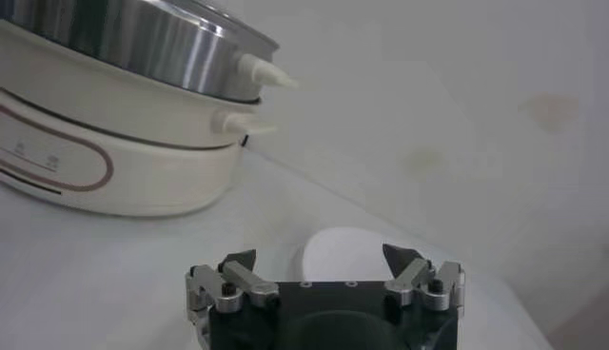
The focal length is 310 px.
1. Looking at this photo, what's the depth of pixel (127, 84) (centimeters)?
25.6 centimeters
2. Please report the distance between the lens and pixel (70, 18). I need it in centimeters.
23.0 centimeters
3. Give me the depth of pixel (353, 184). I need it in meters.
0.668 meters
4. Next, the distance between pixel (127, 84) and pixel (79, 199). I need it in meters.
0.117 meters
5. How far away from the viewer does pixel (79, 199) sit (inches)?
11.2 inches
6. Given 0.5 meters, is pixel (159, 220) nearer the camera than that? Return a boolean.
True
